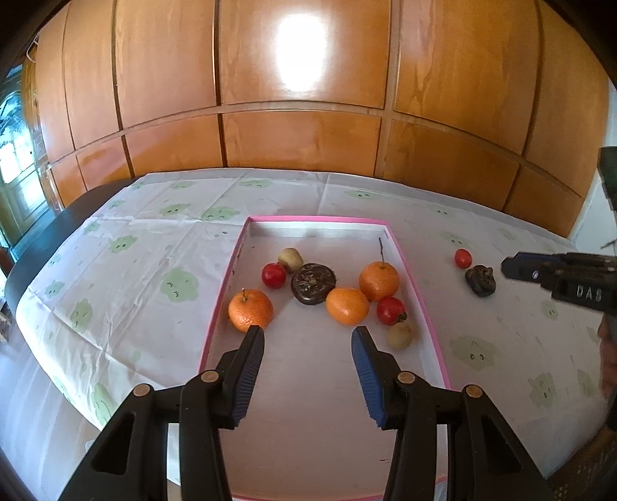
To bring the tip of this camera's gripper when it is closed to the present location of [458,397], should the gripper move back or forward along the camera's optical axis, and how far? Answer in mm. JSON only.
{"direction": "back", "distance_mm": 66}

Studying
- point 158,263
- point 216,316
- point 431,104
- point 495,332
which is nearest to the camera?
point 216,316

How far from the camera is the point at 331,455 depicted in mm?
132

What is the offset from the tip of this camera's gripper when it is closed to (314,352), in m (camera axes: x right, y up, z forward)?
(0.007, -0.038, 0.065)

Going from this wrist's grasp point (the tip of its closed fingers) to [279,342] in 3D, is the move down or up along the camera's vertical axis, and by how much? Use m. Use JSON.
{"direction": "down", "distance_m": 0.031}

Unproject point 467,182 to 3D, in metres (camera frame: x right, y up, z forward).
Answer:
(0.398, 0.211, 0.456)

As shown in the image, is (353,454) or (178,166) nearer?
(353,454)

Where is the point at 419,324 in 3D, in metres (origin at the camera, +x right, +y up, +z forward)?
(0.106, -0.052, 0.200)

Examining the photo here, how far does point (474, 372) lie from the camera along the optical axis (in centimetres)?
17.7

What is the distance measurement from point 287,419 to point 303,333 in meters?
0.080

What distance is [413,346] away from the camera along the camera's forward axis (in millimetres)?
199

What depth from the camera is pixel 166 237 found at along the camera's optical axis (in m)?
0.319

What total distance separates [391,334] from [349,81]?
1.561ft

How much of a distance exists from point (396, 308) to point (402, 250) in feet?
0.438

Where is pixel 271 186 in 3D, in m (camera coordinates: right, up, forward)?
(-0.067, 0.158, 0.434)

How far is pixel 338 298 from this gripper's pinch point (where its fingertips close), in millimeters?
80

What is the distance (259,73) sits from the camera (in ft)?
1.233

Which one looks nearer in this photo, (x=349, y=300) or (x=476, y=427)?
(x=476, y=427)

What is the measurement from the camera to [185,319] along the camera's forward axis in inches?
8.54

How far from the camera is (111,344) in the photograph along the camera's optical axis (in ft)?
0.597

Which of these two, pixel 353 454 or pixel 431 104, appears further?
pixel 431 104

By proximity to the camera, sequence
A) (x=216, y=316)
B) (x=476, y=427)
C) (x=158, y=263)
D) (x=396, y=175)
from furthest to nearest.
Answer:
(x=396, y=175) → (x=158, y=263) → (x=216, y=316) → (x=476, y=427)

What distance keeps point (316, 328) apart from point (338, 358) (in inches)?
1.41

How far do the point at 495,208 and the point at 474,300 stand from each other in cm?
42.3

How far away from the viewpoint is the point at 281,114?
44.1 centimetres

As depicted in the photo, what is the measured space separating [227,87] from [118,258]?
431mm

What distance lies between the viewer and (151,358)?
7.07 inches
